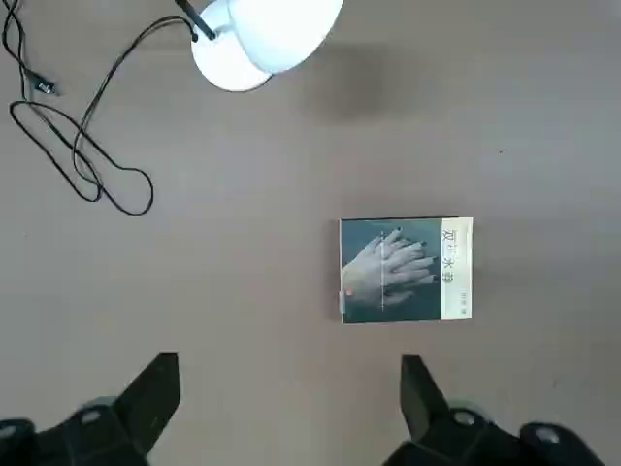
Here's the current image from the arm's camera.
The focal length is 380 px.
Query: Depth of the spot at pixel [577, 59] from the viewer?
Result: That's 57 cm.
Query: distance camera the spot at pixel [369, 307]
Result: Roughly 60 cm.
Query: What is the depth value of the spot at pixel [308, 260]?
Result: Maybe 62 cm.
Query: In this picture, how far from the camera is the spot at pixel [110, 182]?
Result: The camera is 61 cm from the spot at pixel [110, 182].
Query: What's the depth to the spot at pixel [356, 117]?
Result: Somewhere near 59 cm.
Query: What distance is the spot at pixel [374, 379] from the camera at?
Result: Close to 64 cm.
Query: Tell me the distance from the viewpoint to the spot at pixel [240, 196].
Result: Approximately 61 cm.
